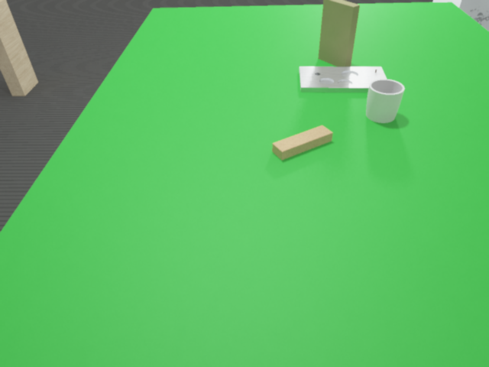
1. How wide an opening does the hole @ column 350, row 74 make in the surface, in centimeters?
4.4
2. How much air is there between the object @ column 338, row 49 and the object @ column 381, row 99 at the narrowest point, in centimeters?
21.0
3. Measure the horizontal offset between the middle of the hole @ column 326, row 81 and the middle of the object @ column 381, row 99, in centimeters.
18.3
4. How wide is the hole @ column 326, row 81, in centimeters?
3.7
